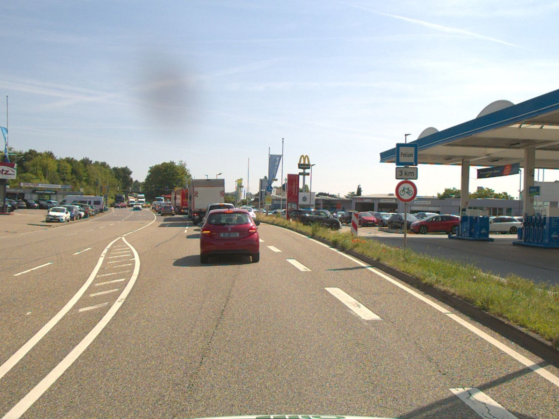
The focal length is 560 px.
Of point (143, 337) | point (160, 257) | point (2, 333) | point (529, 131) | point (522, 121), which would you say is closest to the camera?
point (143, 337)

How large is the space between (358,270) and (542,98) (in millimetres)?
11280

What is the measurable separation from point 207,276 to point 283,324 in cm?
552

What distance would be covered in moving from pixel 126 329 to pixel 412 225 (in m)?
42.9

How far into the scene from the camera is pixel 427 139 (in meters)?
31.7

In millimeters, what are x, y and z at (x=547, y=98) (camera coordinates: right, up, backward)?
(9401, 3715, -19939)

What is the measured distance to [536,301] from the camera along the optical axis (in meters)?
7.71

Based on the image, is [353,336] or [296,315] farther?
[296,315]

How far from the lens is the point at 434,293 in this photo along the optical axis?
988cm

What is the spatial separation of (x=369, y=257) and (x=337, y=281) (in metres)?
4.45

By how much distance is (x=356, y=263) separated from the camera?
15.1 m

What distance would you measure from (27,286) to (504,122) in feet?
62.1

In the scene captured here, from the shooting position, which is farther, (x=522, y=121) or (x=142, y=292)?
(x=522, y=121)

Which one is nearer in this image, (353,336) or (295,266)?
(353,336)

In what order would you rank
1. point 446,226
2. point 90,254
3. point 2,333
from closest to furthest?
point 2,333
point 90,254
point 446,226

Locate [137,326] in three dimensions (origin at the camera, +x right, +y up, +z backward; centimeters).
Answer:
(-185, -146, -734)

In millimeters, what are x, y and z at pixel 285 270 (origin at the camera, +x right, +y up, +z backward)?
(148, -1413, -13828)

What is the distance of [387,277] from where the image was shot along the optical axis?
1208 centimetres

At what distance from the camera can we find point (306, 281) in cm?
1151

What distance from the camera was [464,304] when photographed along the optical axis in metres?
8.43

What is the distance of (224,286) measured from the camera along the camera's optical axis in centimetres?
1103

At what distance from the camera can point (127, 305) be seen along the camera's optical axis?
30.1 ft

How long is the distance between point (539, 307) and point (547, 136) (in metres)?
21.9
